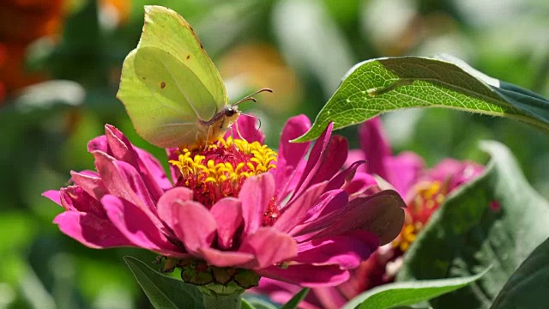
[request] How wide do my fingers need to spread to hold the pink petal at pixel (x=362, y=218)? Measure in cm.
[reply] Something like 1.1 centimeters.
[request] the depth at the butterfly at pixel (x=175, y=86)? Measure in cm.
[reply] I'd estimate 32.0 centimeters.
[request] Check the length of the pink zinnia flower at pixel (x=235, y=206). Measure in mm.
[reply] 73 millimeters or so.
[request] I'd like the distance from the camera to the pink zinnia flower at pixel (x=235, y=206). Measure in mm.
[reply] It's roughly 273 millimeters from the lens.
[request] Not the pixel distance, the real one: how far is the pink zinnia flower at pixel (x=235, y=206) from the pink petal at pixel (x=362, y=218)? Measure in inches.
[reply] That's roughly 1.2 inches.
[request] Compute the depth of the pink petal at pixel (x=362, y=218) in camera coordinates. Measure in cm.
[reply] I'd estimate 28.7 centimeters.
